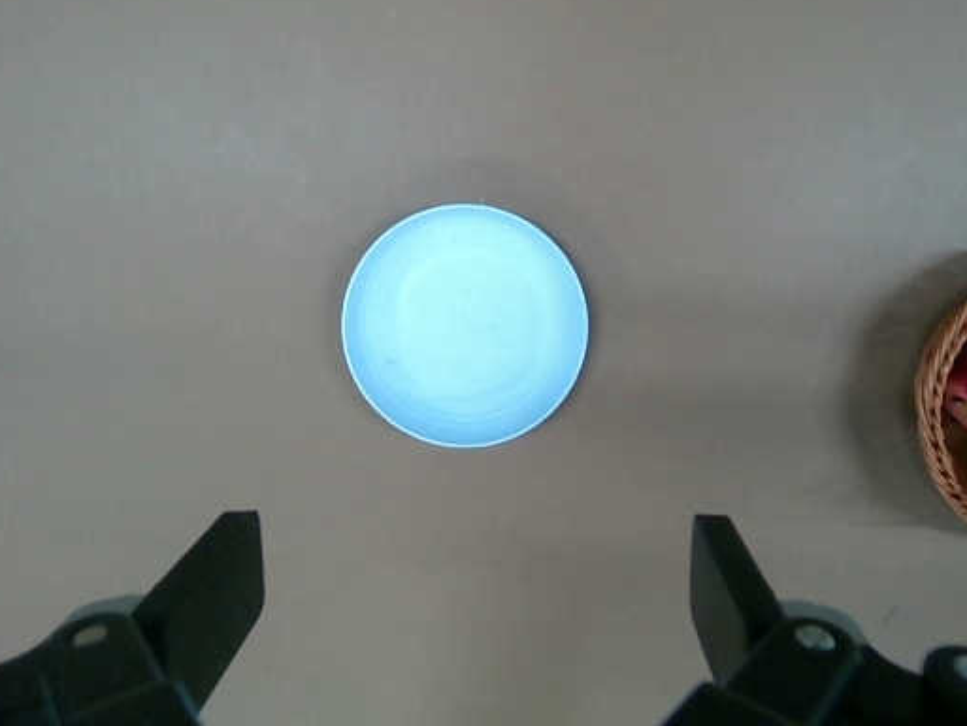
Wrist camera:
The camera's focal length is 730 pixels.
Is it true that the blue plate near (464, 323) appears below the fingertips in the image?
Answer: no
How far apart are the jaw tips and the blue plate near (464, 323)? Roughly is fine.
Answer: 44 cm
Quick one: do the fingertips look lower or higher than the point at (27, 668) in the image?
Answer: higher
